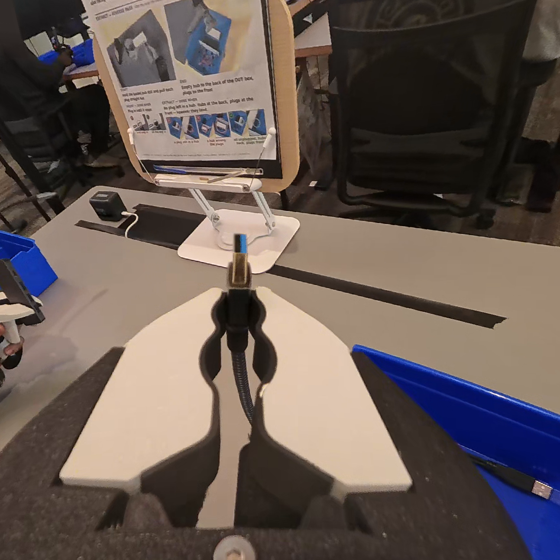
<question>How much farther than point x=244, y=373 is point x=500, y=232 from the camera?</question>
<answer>152.7 cm</answer>
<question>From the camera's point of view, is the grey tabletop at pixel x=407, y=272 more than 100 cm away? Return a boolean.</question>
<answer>false</answer>
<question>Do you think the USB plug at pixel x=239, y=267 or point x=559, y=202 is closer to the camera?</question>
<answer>the USB plug at pixel x=239, y=267</answer>
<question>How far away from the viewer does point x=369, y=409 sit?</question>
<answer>7.8 cm</answer>
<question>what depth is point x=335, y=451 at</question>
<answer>6.7 cm</answer>
